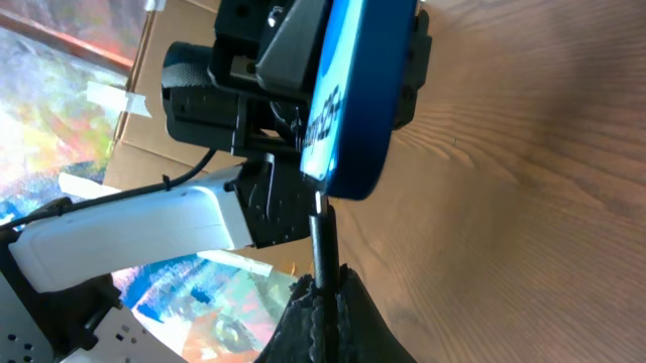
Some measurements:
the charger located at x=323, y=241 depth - 8.7 cm
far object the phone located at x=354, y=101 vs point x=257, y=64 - Point x=257, y=64
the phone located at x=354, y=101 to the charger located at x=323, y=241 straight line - 4.9 cm
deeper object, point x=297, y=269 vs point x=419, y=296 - Point x=297, y=269
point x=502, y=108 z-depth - 36.2 cm
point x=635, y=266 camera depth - 19.3 cm
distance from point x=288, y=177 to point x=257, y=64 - 10.7 cm
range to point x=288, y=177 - 22.4 cm
